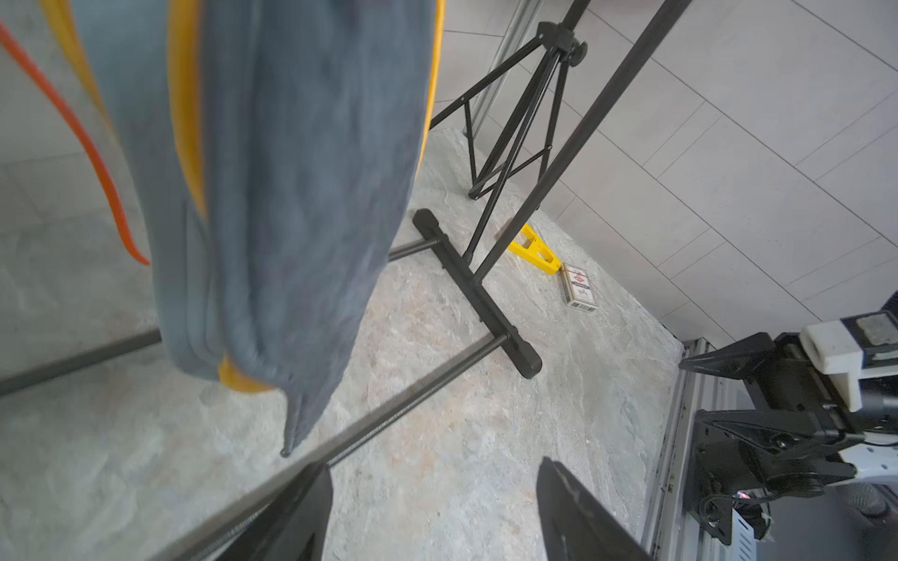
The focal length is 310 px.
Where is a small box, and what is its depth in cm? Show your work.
Location: (578, 293)
Endpoints: (569, 264), (584, 310)
Apparent size = √((584 - 569)² + (310 - 264)²) = 48 px
Physical size ≈ 9.3 cm
Depth = focal length × physical size / apparent size = 310 × 9.3 / 48 = 60.1 cm
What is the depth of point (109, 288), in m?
0.319
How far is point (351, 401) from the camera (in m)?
0.354
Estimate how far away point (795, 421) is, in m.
0.287
